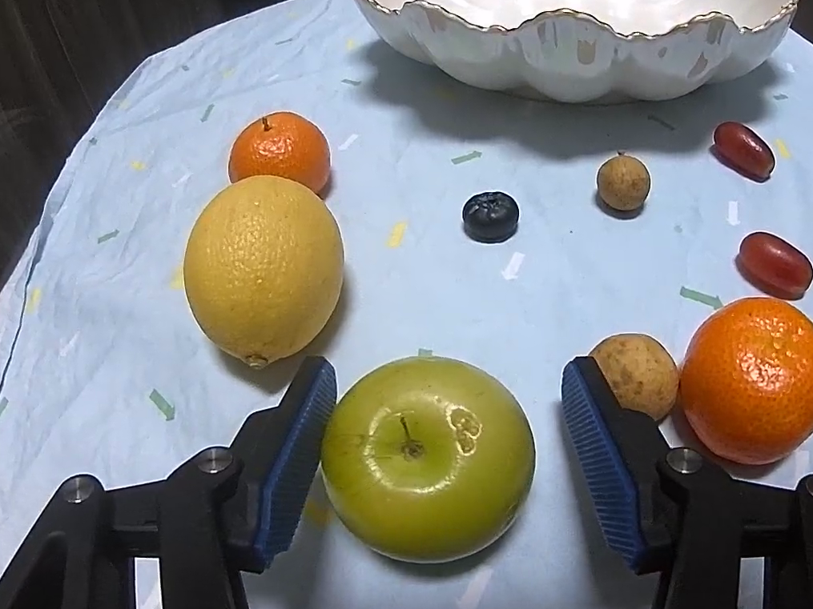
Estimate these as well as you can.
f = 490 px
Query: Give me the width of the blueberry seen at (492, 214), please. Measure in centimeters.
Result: Approximately 2.1 cm.
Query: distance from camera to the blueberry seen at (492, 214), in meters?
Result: Approximately 0.182 m.
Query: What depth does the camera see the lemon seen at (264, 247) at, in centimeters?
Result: Approximately 13.1 cm.
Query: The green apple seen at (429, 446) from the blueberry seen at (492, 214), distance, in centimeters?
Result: Approximately 10.5 cm.
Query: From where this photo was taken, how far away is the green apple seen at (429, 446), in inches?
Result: Approximately 3.6 in.
